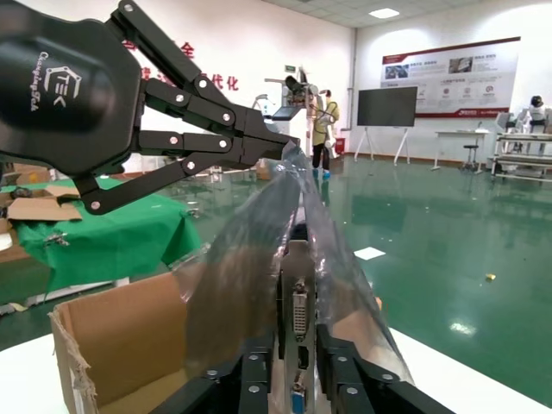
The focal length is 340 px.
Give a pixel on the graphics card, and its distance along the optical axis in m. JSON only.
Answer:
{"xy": [299, 315], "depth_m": 0.142}

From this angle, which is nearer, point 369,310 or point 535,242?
point 369,310

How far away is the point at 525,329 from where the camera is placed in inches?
71.45

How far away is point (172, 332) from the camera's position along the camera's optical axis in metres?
0.49

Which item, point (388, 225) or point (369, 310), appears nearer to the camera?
point (369, 310)

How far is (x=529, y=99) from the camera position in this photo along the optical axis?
5.31 m

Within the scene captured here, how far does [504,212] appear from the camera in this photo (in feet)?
12.37

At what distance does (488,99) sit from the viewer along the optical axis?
5677 mm

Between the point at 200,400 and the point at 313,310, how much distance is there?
0.208 feet

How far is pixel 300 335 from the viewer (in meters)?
0.14

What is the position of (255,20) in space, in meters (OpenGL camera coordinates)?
(-0.382, 3.270, -5.805)

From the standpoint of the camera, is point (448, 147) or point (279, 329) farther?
point (448, 147)

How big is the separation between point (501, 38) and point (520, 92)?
3.085 feet

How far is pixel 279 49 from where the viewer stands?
6181 millimetres

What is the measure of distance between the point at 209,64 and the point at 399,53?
364.1 cm

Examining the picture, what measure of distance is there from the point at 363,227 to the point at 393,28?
4993mm

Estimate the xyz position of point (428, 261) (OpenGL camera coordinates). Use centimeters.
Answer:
(117.5, -41.1, -263.1)

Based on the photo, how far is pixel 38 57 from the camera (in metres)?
0.15
